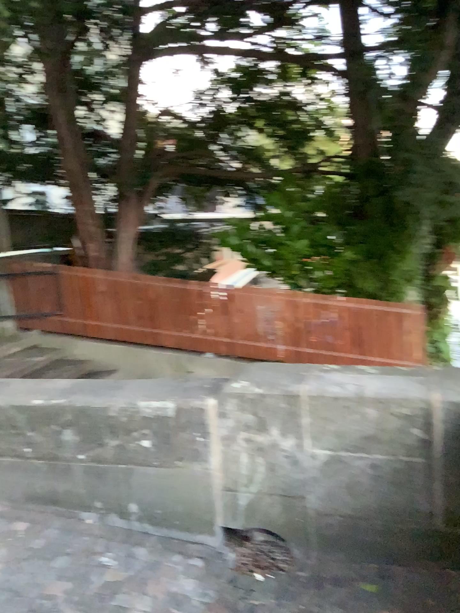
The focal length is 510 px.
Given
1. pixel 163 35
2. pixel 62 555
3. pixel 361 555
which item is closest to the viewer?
pixel 361 555

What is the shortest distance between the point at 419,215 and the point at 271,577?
2511mm

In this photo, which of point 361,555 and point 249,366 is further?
point 249,366

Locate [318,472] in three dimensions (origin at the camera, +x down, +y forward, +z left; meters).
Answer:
(0.79, 2.33, -0.41)

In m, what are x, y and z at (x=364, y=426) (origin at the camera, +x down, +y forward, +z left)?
(0.55, 2.24, -0.59)

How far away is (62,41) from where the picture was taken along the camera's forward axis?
3609 mm

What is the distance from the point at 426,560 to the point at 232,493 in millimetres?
901

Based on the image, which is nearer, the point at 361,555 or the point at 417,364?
the point at 361,555

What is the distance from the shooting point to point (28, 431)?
281cm

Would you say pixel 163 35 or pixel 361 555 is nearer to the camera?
pixel 361 555

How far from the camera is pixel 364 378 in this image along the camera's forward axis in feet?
7.43

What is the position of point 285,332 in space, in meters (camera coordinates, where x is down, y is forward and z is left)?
(0.18, 2.77, -0.30)

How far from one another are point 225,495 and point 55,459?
3.20ft

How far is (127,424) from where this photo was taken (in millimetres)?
2625

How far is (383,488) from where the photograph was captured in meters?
2.24

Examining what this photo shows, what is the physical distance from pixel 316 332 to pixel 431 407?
0.75m

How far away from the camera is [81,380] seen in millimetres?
3061

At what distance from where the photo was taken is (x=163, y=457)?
2.58 meters

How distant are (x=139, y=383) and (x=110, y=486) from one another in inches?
22.5

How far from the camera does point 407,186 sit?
3779mm

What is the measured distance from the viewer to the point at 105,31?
3.87 m

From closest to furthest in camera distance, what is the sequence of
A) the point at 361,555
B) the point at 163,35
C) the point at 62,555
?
the point at 361,555 → the point at 62,555 → the point at 163,35

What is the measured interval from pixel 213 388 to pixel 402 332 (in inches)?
38.9
